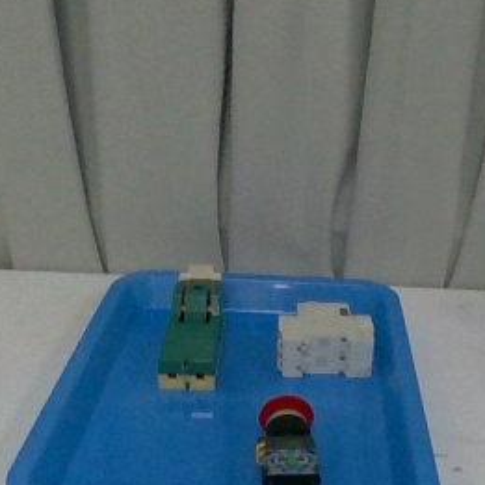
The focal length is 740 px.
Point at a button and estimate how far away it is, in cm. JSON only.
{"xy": [287, 448], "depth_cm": 47.2}
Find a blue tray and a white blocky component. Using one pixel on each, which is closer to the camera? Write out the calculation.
Blue tray: pixel (99, 445), depth ≈ 52.3 cm
White blocky component: pixel (326, 344), depth ≈ 59.5 cm
Compare the depths: 52.3 < 59.5
Closer to the camera: blue tray
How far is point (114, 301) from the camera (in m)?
0.649
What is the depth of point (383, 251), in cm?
72.5
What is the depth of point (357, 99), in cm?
64.3
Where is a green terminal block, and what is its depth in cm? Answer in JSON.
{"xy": [194, 327], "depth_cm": 60.6}
